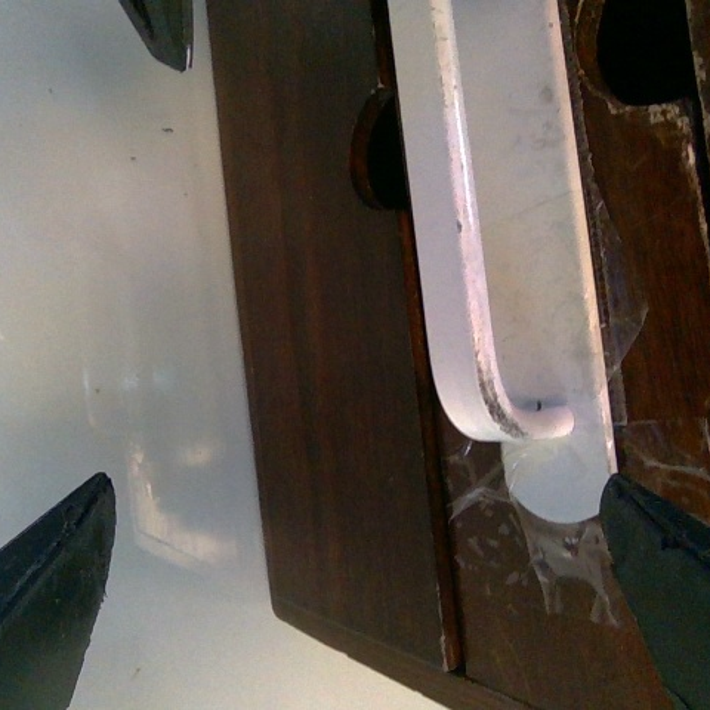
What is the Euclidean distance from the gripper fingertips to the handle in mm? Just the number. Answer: 38
